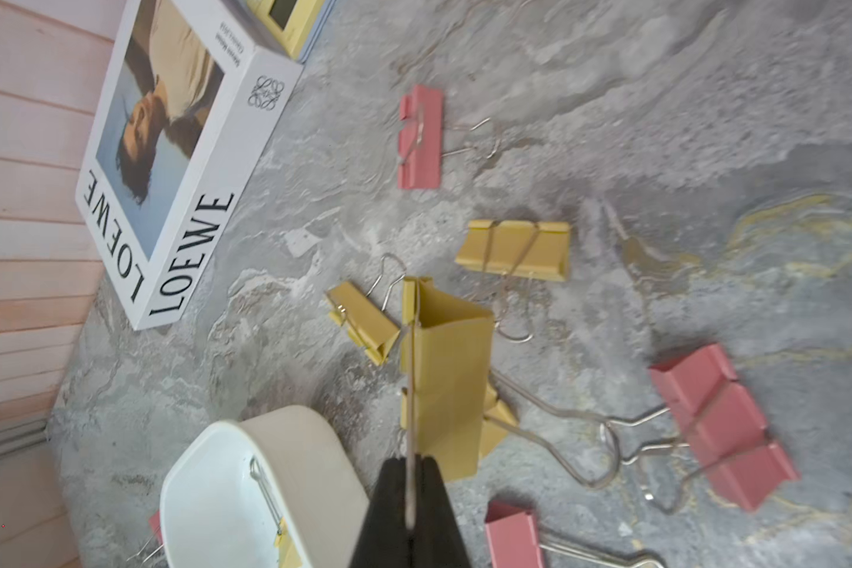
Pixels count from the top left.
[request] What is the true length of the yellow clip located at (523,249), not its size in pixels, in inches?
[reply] 2.0 inches
